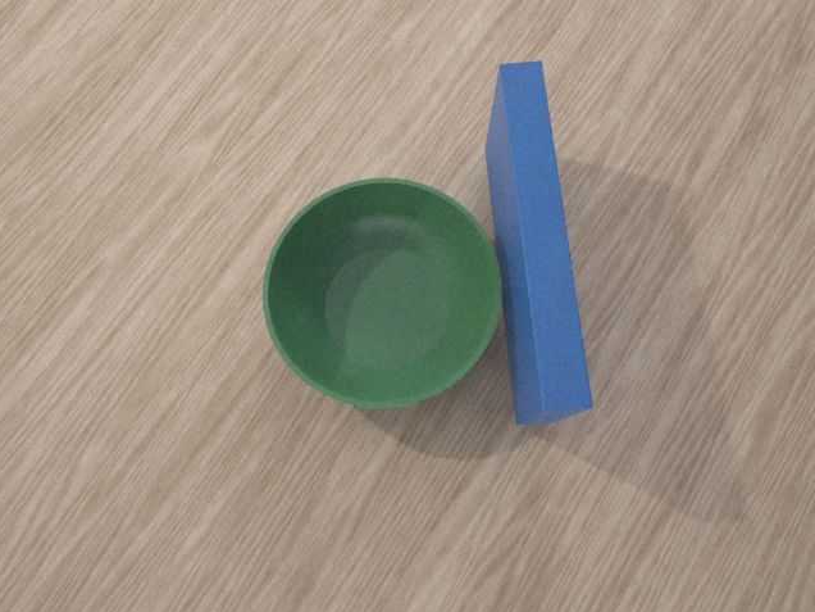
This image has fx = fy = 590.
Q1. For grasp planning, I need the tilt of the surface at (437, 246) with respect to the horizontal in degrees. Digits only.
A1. 42

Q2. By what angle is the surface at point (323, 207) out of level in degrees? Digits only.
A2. 82

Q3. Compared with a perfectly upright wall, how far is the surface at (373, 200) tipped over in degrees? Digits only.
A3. 20

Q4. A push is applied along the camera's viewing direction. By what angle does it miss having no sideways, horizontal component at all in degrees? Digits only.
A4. 16

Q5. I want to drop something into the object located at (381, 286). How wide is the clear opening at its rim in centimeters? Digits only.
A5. 11.1

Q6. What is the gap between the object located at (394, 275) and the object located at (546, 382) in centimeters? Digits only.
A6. 0.5

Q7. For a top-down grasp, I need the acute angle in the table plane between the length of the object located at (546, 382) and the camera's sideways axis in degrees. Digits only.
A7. 86

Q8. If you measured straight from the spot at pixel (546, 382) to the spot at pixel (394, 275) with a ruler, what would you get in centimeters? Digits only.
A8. 12.1

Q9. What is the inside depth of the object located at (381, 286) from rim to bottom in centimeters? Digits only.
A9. 3.7

